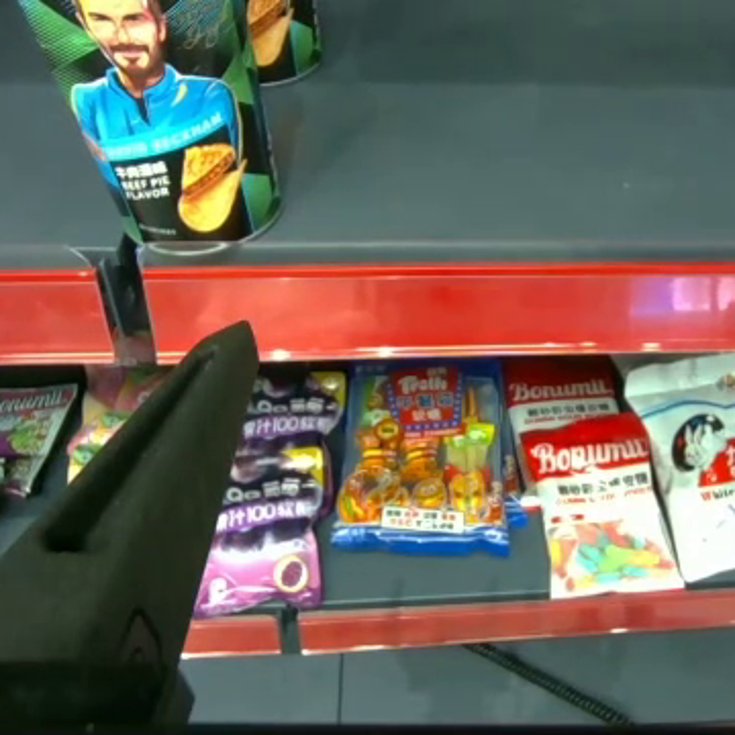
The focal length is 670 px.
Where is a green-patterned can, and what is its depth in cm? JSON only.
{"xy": [154, 78], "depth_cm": 21.5}
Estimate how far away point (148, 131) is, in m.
0.228
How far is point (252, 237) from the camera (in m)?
0.271
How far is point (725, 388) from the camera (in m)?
0.699
